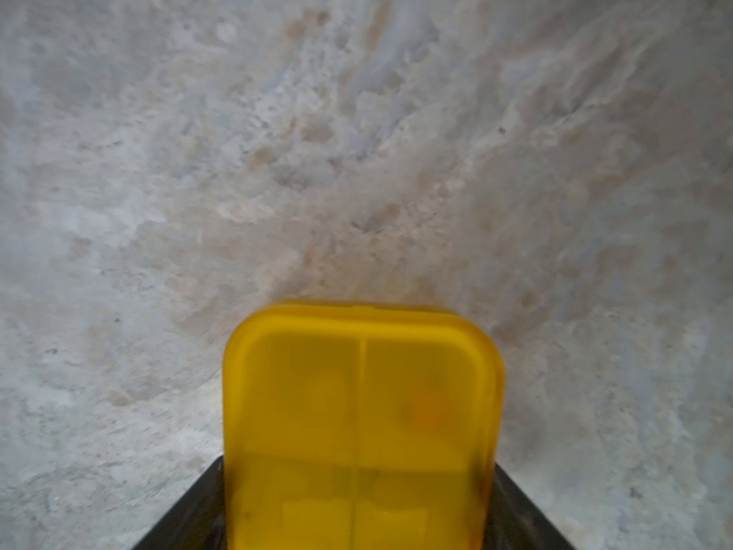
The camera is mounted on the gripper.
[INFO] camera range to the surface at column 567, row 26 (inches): 3.5
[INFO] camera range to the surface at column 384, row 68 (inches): 3.5
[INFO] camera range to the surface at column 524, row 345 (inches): 3.9
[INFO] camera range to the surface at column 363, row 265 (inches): 3.8
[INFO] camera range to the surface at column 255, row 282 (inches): 3.8
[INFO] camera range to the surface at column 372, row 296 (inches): 3.9
